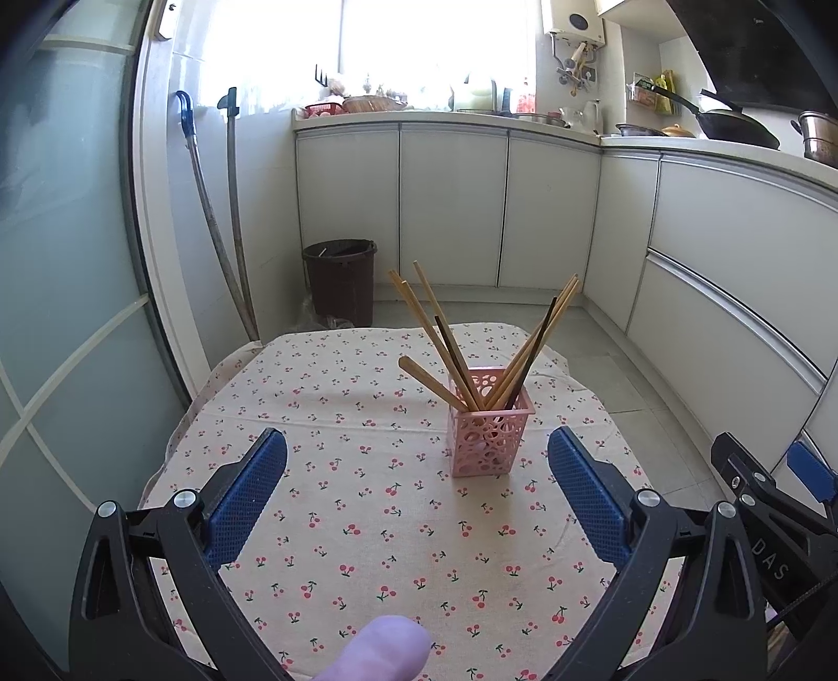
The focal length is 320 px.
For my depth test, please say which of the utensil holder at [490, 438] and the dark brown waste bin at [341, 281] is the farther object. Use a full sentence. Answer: Comparing the dark brown waste bin at [341, 281] and the utensil holder at [490, 438], the more distant object is the dark brown waste bin.
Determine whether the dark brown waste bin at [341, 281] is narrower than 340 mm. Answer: Yes.
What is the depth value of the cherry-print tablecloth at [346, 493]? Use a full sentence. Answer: In this image, the depth of the cherry-print tablecloth at [346, 493] is roughly 32 cm.
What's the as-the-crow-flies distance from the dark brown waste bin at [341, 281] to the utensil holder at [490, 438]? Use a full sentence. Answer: The estimated distance from the utensil holder at [490, 438] to the dark brown waste bin at [341, 281] is 83 cm.
